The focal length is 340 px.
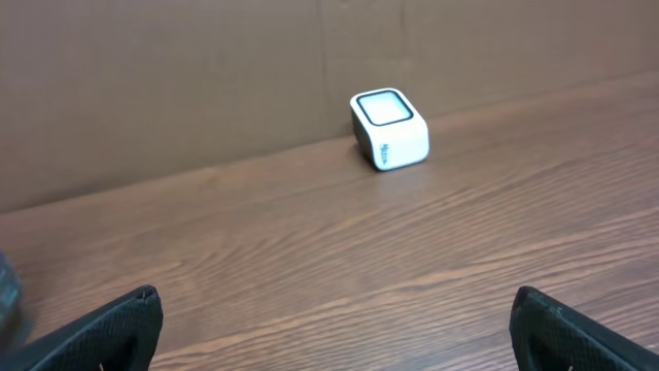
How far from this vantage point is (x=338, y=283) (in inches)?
12.97

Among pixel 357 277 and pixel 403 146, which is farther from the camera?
pixel 403 146

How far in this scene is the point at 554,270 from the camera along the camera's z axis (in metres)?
0.307

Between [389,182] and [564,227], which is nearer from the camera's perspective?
[564,227]

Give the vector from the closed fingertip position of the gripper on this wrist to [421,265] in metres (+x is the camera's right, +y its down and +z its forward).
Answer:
(0.092, 0.044, 0.240)

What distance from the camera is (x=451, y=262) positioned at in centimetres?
33.4

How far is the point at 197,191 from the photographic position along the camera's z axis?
1.746ft

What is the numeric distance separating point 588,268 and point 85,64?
27.52 inches

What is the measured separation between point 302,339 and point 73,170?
0.542 meters

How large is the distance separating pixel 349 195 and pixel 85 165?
471mm

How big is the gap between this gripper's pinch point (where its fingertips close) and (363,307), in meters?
0.221

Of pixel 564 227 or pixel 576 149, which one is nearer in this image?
pixel 564 227

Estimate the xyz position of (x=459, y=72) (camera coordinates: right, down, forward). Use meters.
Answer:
(0.249, -0.222, 0.644)

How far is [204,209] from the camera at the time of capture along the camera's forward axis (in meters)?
0.482

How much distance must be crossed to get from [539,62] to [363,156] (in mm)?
432

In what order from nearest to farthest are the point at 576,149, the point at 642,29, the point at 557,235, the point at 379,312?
the point at 379,312
the point at 557,235
the point at 576,149
the point at 642,29

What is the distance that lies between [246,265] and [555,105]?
63.7 cm

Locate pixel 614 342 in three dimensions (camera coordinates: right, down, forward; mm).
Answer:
(54, 29, 63)

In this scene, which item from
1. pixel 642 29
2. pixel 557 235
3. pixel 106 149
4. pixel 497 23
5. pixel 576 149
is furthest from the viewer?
pixel 642 29

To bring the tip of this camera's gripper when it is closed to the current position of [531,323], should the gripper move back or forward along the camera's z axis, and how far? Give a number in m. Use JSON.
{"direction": "back", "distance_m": 0.018}

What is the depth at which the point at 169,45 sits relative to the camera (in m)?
0.521

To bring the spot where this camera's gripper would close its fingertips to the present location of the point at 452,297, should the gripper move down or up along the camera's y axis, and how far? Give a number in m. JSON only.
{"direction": "down", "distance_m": 0.064}

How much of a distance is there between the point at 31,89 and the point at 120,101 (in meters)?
0.123

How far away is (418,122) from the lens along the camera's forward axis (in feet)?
1.626

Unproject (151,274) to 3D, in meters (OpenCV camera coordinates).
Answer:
(-0.203, 0.099, 0.377)

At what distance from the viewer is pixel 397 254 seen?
0.354m

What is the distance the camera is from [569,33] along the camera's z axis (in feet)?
2.155
